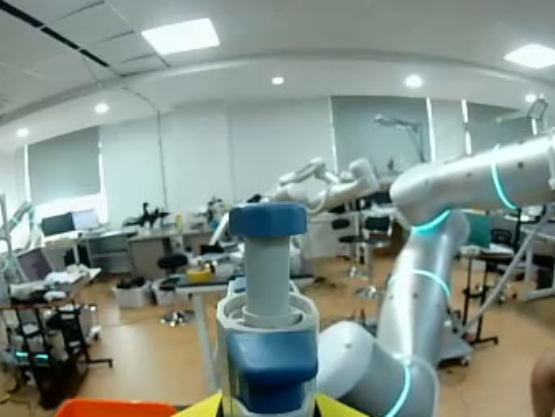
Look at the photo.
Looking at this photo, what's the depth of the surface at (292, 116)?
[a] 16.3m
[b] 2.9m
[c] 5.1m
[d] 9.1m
c
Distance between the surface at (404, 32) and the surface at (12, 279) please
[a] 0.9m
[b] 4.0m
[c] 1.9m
b
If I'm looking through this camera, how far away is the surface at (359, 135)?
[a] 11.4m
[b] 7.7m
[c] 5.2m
c
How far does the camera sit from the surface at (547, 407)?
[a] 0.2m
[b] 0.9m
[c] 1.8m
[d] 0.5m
b
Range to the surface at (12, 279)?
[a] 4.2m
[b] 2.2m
b
